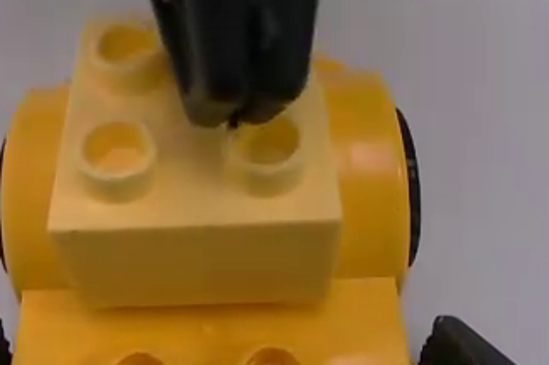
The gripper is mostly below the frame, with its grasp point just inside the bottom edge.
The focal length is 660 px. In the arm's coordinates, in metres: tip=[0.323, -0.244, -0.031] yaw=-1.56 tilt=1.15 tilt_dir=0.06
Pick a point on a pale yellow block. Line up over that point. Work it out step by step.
Pale yellow block: pixel (193, 257)
Where the gripper would land: (210, 357)
Offset right in the picture ≈ 0.001 m
Offset up in the picture ≈ 0.003 m
Picture right, in the arm's axes = (cos(yaw), sin(yaw)) = (cos(-1.56), sin(-1.56)) = (0.011, -1.000)
Picture up, in the arm's axes = (-sin(yaw), cos(yaw)) = (1.000, 0.011)
Move = offset right × picture right + offset up × picture up = 0.001 × (0.011, -1.000) + 0.003 × (1.000, 0.011) = (0.003, -0.001) m
New position = tip + move = (0.323, -0.244) + (0.003, -0.001) = (0.326, -0.245) m
Length of the move = √(0.003² + (-0.001)²) = 0.003 m
Lined up before moving (within 0.02 m)? 0.003 < 0.02, so yes
